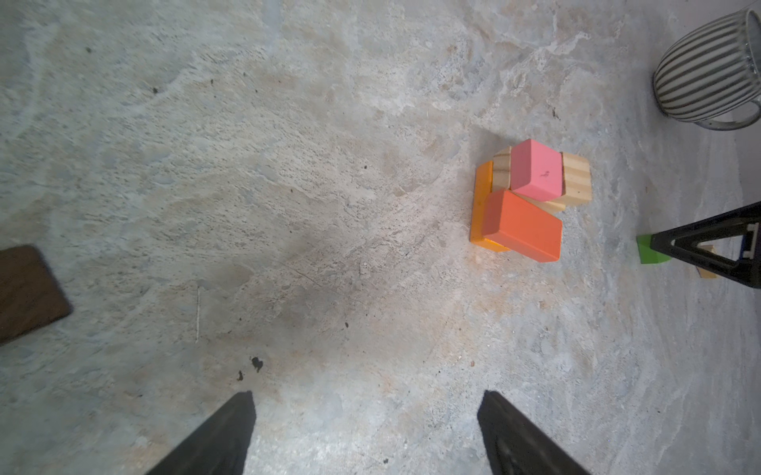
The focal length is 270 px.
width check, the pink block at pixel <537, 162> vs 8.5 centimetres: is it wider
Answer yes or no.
No
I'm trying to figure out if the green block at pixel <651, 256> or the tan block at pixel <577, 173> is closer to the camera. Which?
The tan block
